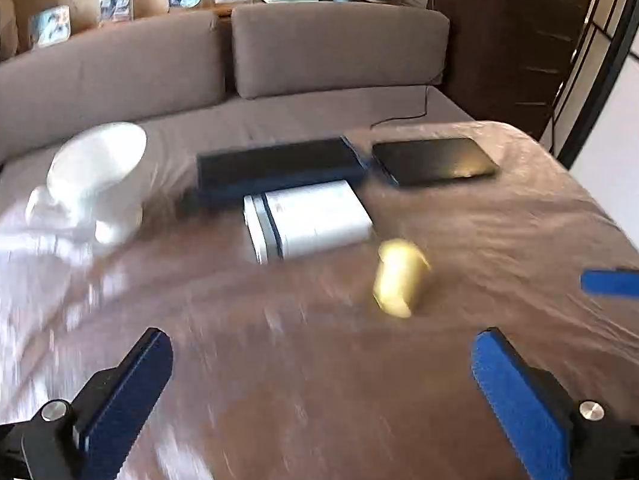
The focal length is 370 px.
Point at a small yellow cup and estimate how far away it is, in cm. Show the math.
Position in the image: (401, 271)
Edge pixels: (383, 310), (411, 242)
Size in the image = √((411 − 383)² + (310 − 242)²) = 74 px
Real size ≈ 4.9 cm
Depth = focal length × real size / size in the image = 370 × 4.9 / 74 = 24.5 cm
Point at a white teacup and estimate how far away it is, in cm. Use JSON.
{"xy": [114, 157], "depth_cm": 23.8}
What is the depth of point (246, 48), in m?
1.130
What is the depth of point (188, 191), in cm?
30.4
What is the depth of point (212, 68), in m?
1.120
